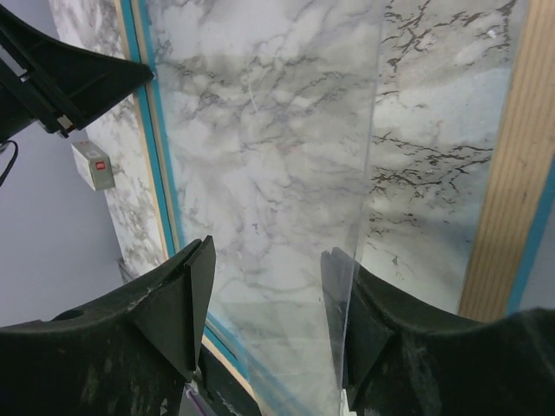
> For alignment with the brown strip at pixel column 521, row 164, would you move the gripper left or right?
Right
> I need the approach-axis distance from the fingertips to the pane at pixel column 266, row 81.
0.108 metres
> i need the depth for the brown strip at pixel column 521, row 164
0.113 metres
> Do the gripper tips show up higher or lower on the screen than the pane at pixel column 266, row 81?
Lower
